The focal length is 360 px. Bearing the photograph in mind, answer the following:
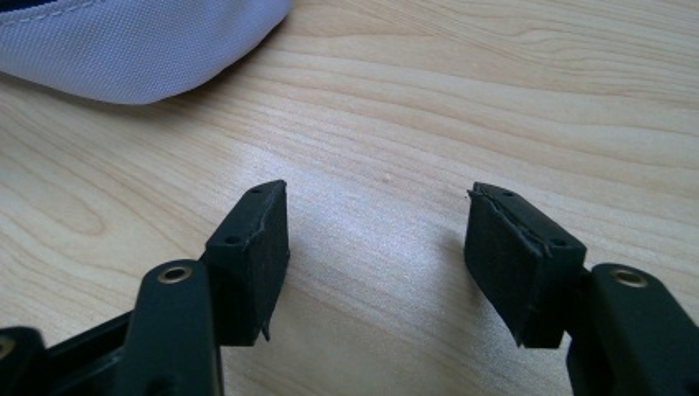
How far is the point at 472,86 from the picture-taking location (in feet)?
0.463

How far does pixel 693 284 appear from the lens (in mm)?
103

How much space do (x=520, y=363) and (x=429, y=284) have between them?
30 mm

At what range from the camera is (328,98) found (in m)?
0.138

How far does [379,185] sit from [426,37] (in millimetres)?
79

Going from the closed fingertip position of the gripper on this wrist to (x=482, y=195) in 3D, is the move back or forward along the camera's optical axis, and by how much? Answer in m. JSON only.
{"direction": "back", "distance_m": 0.028}

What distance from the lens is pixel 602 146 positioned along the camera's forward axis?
0.127 metres

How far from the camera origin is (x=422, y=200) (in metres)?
0.116

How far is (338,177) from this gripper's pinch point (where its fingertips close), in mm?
20

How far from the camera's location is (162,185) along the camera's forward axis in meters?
0.119

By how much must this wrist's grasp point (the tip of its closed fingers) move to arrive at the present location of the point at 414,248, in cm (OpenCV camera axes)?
(1.1, 0.9, -0.4)

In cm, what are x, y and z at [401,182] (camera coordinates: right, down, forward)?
(1.7, -0.5, 12.0)

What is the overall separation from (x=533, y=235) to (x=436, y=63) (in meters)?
0.101

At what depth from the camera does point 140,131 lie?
0.426ft

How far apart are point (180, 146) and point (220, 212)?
0.032m

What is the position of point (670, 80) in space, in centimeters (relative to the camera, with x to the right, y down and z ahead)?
(13.0, -4.8, 14.4)

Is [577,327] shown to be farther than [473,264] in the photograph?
No

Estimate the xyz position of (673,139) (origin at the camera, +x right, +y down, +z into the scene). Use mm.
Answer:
(118, -21, 129)

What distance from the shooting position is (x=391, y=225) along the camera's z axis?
11.2 cm

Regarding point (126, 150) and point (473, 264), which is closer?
point (473, 264)

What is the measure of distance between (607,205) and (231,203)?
0.122 m

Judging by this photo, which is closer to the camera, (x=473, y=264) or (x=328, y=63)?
(x=473, y=264)

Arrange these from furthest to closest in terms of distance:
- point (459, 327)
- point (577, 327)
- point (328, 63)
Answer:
1. point (328, 63)
2. point (459, 327)
3. point (577, 327)

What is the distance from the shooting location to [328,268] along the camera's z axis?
0.105 m

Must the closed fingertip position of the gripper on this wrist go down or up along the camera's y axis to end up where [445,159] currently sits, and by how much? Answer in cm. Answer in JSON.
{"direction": "up", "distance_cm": 2.0}

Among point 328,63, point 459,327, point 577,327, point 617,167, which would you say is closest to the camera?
point 577,327

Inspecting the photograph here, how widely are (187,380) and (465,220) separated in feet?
0.296
